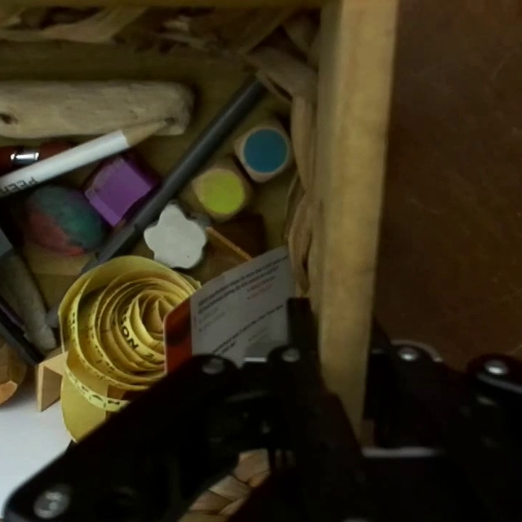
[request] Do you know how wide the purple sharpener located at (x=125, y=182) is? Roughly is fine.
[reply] Around 3 centimeters across.
